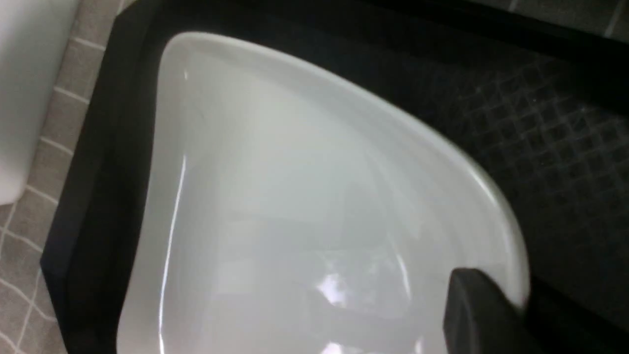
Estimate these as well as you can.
Does point [535, 107] or point [153, 302] sit farther from the camera? I think point [153, 302].
Depth of the tray near [567, 123] from the viewer? It's about 22.3 centimeters away.
At which pixel can you see a plate, and how far away, in centimetres? [275, 196], 27.2 centimeters
What is the depth value of point [178, 64]? Depth: 28.6 centimeters.
